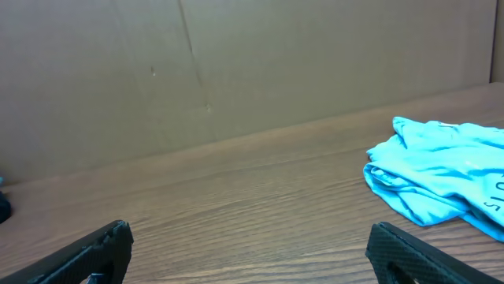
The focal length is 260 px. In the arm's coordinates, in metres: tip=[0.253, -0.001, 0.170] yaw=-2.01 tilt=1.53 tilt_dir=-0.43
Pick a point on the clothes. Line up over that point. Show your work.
Clothes: at (441, 177)
Spot straight below the gripper: below the picture
Gap right in the picture ≈ 0.208 m
Gap up in the picture ≈ 0.196 m
Picture right, in the arm's axes = (cos(yaw), sin(yaw)) = (cos(-2.01), sin(-2.01)) = (-0.425, -0.905)
Picture up, in the arm's axes = (-sin(yaw), cos(yaw)) = (0.905, -0.425)
Move = gap right * picture right + gap up * picture up = 0.208 * (-0.425, -0.905) + 0.196 * (0.905, -0.425) = (0.089, -0.272) m
Target = tip + move = (0.253, -0.001) + (0.089, -0.272) = (0.342, -0.273) m
Distance to move = sqrt(0.089^2 + (-0.272)^2) = 0.286 m
Lined up to begin with (within 0.02 m)? 0.286 >= 0.02, so no
